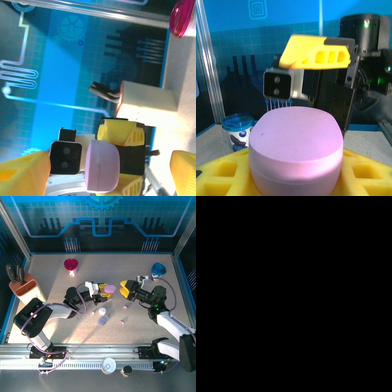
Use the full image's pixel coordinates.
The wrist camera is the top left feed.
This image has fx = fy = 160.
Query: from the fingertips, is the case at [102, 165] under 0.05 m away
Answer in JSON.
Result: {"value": true}
